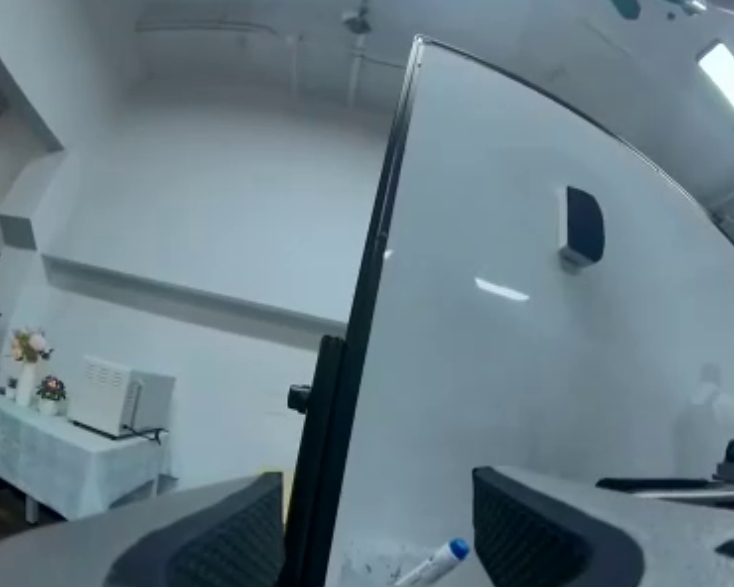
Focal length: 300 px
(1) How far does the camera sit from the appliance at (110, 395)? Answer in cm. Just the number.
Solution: 87.8
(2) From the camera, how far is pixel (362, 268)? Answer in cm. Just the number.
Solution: 29.2
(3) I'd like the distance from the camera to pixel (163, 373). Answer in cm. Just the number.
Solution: 136.8
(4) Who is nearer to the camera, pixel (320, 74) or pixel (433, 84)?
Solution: pixel (433, 84)
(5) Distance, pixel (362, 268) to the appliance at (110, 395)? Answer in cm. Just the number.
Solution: 117.7
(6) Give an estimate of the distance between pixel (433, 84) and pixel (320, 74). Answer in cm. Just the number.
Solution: 192.0
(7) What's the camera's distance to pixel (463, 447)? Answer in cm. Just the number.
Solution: 24.9
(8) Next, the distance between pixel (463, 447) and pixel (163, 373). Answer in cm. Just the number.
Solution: 163.0
